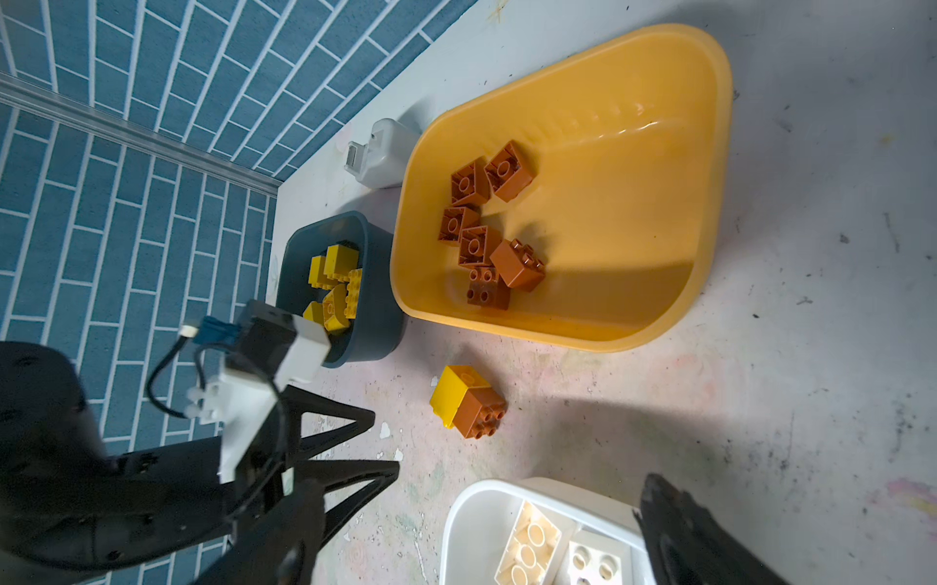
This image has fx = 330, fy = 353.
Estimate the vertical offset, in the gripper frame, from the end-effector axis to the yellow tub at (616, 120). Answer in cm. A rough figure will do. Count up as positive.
+9
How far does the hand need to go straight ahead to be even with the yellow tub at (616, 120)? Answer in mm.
206
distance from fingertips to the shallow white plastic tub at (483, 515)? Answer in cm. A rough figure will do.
16
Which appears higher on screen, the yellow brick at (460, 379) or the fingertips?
the yellow brick at (460, 379)
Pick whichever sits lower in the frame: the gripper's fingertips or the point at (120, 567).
the point at (120, 567)
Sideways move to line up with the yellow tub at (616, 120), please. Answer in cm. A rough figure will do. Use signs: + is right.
+10
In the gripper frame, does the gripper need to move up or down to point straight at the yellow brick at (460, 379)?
down
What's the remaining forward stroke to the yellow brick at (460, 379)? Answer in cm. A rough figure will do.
16
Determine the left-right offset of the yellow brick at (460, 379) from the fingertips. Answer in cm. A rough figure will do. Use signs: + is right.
-1
